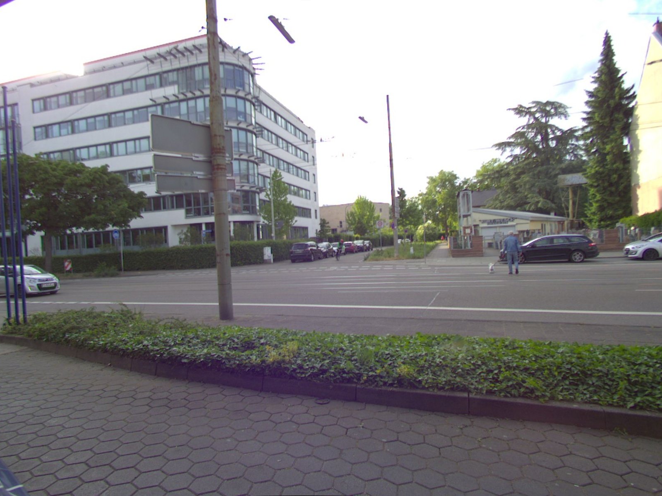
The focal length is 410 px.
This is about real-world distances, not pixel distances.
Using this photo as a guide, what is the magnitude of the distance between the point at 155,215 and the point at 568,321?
41118mm

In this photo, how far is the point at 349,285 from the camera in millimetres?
15878

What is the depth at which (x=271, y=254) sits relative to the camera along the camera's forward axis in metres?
34.8

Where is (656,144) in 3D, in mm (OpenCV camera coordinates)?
(25232, -7850, 33508)

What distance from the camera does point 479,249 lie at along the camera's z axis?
2875cm

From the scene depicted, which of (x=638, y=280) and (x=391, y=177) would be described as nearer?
(x=638, y=280)

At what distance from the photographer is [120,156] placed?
4313cm

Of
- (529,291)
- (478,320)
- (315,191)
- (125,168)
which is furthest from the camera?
(315,191)

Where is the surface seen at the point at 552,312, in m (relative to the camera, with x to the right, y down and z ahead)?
(4.76, 1.35, 9.21)

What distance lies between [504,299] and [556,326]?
12.6ft

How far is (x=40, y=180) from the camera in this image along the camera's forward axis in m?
28.0

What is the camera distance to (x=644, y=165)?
36048 mm

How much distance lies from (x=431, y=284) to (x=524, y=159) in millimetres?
72433

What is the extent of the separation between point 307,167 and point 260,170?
64.7 feet

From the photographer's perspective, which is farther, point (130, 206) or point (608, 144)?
point (608, 144)

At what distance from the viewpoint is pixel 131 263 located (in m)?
33.4

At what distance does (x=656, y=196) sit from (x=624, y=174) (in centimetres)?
610

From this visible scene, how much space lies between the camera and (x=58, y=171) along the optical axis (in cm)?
3006

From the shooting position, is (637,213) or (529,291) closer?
(529,291)

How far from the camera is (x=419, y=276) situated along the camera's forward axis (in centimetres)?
1825

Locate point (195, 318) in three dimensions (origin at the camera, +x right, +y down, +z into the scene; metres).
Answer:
(-3.37, 1.69, 10.05)

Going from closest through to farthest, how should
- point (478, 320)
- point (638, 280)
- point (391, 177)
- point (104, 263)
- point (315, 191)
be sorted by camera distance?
1. point (478, 320)
2. point (638, 280)
3. point (391, 177)
4. point (104, 263)
5. point (315, 191)

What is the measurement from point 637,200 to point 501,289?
3435 centimetres
